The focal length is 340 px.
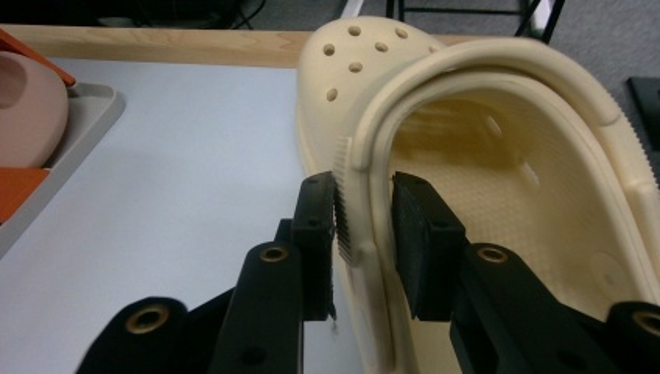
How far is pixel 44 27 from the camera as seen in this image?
40.3 centimetres

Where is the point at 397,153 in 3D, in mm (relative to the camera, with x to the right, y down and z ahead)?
(36, -18, 181)

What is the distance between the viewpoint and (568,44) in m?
1.224

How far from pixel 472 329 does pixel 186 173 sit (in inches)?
7.68

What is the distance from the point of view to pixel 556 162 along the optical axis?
0.114 metres

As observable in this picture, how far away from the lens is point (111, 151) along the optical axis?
0.236 meters

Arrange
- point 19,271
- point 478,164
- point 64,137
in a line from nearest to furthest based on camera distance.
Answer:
1. point 478,164
2. point 19,271
3. point 64,137

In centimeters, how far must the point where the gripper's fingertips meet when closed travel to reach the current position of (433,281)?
4.2

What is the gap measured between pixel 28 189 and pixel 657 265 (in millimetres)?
294

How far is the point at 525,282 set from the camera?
6.2 centimetres

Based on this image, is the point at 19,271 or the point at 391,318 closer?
the point at 391,318

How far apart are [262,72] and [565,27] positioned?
1485mm

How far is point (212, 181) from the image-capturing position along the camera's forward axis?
211 mm

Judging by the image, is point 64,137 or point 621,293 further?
point 64,137

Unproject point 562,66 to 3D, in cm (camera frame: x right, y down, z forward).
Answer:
(6.1, -3.1, 8.7)

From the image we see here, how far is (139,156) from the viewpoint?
0.231 m

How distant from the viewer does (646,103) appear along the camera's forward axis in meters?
1.000

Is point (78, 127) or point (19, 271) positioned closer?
point (19, 271)

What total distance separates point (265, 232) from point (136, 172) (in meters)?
0.105

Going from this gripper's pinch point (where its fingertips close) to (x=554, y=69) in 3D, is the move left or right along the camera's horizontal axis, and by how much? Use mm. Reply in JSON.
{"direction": "right", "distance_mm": 50}

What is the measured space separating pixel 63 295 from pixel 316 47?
0.611 feet

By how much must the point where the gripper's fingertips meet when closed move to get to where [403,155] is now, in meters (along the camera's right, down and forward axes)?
(0.031, -0.023, 0.068)

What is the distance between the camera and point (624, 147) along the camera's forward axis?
9.2cm

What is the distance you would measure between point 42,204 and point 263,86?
0.539ft

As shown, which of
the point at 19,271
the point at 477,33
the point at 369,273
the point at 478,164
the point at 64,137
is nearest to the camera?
the point at 369,273

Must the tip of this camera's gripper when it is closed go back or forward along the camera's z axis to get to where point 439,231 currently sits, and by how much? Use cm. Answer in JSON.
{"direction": "back", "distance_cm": 4.1}

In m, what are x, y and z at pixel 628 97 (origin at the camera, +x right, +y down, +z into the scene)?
(0.935, -0.279, 1.052)
